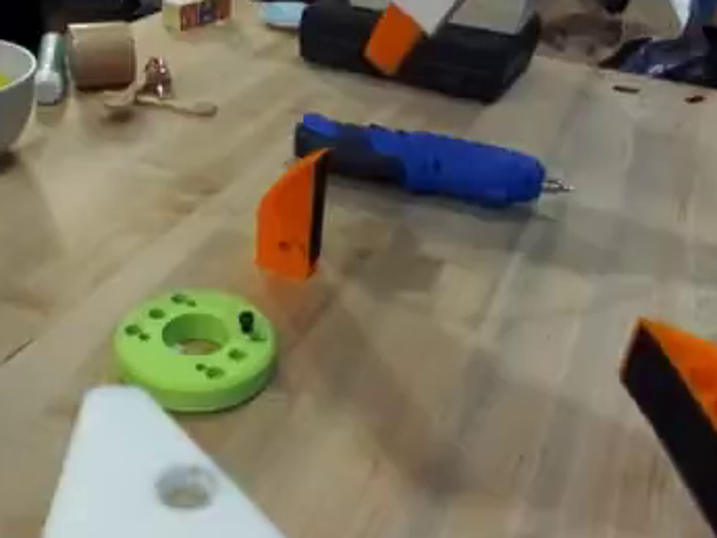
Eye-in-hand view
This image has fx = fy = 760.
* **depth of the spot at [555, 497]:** 37.0 centimeters
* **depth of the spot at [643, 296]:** 52.8 centimeters
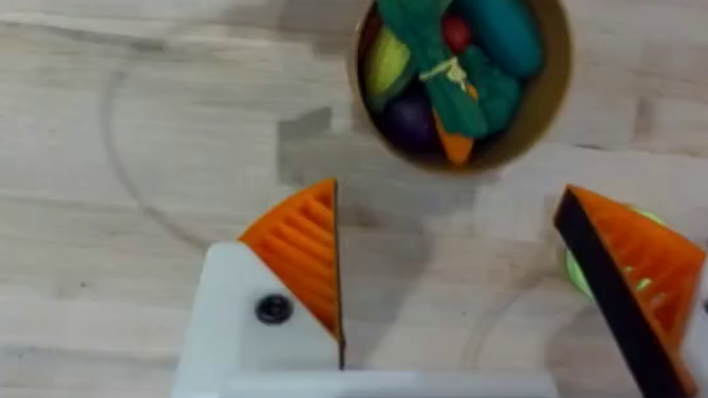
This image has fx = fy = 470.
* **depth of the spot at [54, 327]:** 39.8 centimeters
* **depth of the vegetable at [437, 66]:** 32.6 centimeters
